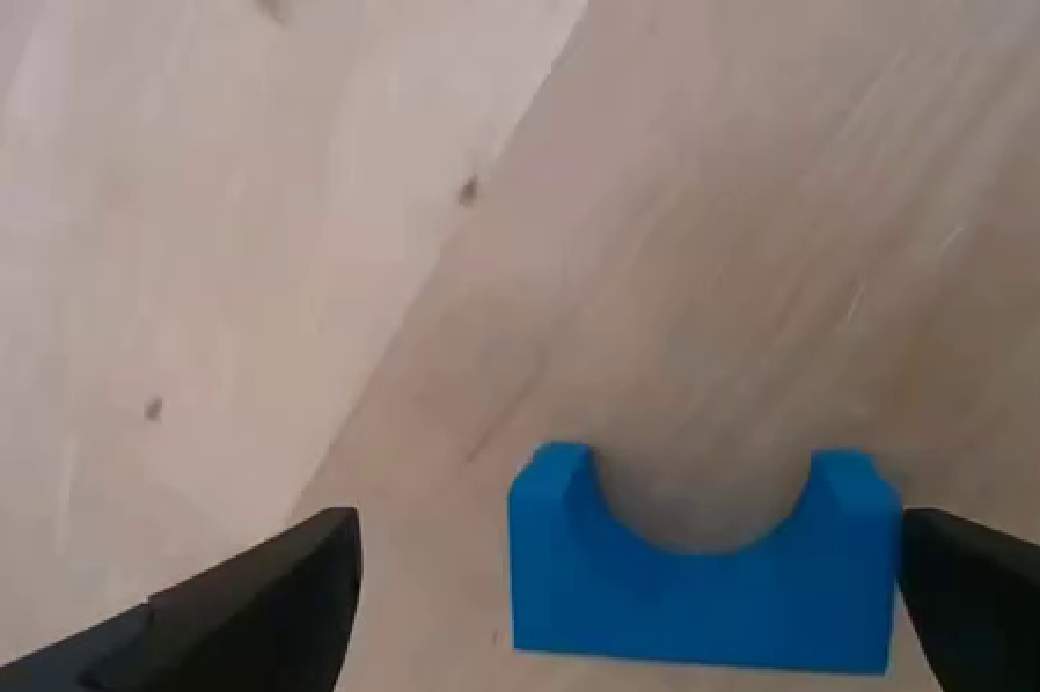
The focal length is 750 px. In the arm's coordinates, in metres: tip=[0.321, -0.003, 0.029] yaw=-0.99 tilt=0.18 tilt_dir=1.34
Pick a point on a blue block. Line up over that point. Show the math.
Blue block: pixel (786, 602)
Where the gripper would land: (634, 479)
Error right in the image ≈ 0.025 m
Error up in the image ≈ -0.011 m
Image right, in the arm's axes = (cos(yaw), sin(yaw)) = (cos(-0.99), sin(-0.99)) = (0.549, -0.836)
Image up, in the arm's axes = (-sin(yaw), cos(yaw)) = (0.836, 0.549)
Move = error right × image right + error up × image up = 0.025 × (0.549, -0.836) + (-0.011) × (0.836, 0.549) = (0.005, -0.027) m
Goal = tip + move = (0.321, -0.003) + (0.005, -0.027) = (0.326, -0.030) m
Distance to move = √(0.005² + (-0.027)²) = 0.027 m
Already lined up (within 0.02 m)? 0.027 ≥ 0.02, so no
